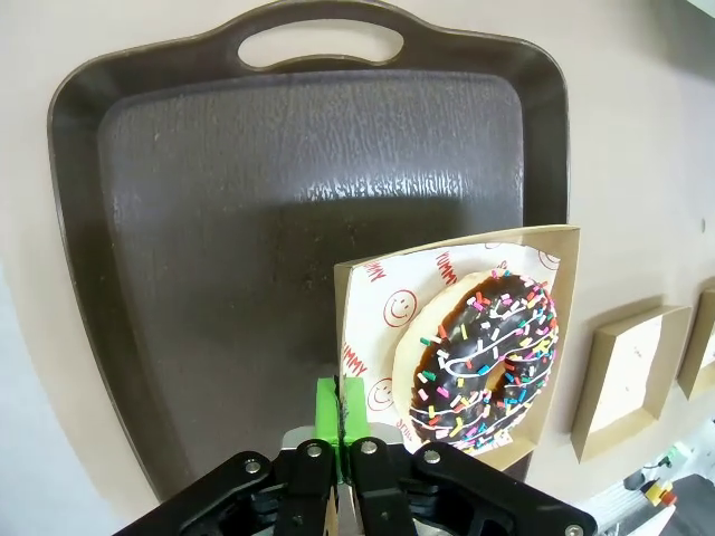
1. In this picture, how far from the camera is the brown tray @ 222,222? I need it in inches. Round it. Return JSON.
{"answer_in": 8}
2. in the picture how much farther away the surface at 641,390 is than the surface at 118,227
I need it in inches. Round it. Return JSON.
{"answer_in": 6}
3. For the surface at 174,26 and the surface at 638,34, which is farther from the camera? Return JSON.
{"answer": "surface at 638,34"}
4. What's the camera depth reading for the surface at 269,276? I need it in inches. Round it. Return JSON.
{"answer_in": 9}
